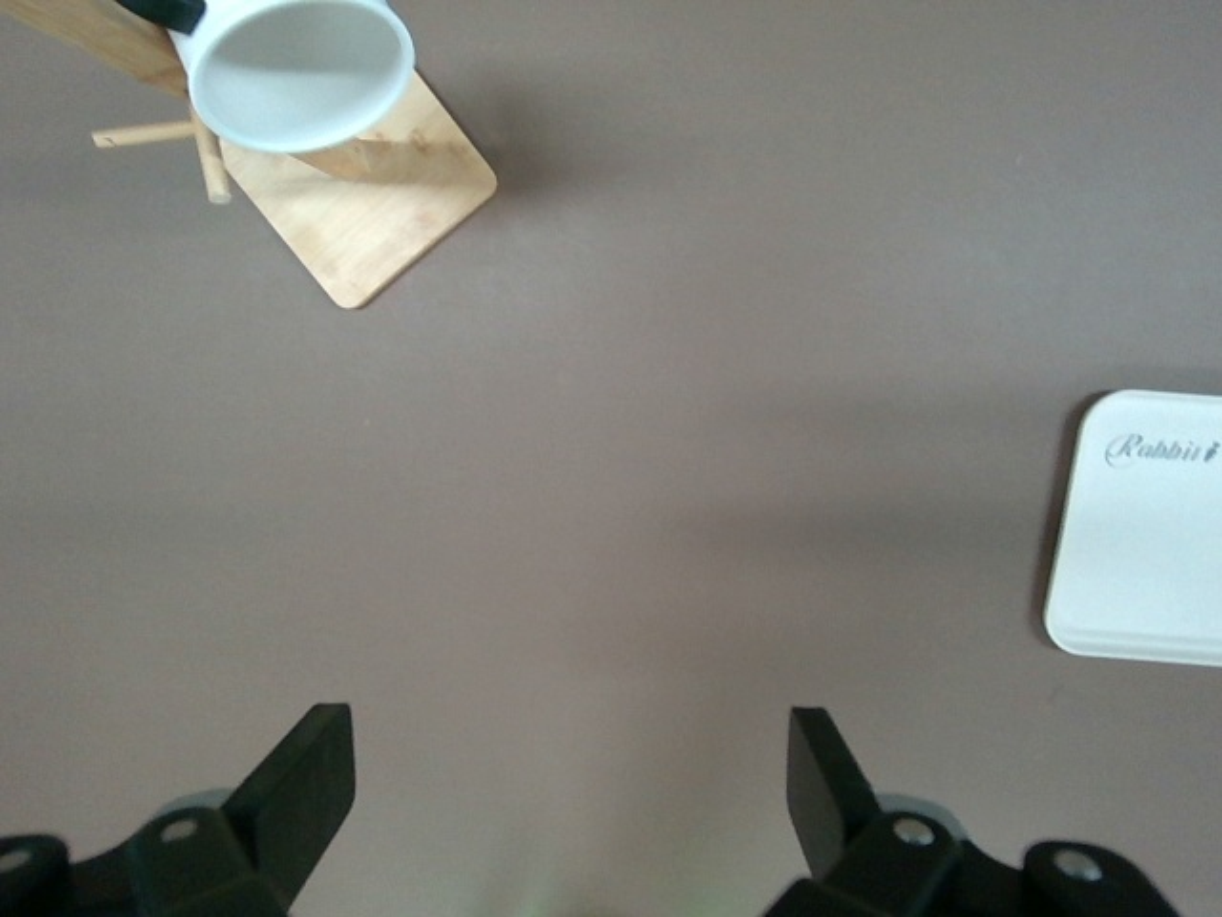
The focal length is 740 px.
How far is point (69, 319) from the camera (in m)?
0.600
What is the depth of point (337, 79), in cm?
31.5
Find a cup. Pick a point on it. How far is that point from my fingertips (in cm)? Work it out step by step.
Where the fingertips would meet: at (570, 746), depth ≈ 16.4 cm
Cup: at (287, 75), depth ≈ 30.5 cm
Ahead = object depth − fingertip depth = 30.5 − 16.4 = 14.1 cm
Right of the fingertips ≈ -12.7 cm
Down from the fingertips ≈ -22.5 cm
Distance = √(ahead² + right² + down²) = √(14.1² + (-12.7)² + (-22.5)²) = 29.4 cm
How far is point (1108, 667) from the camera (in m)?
0.622
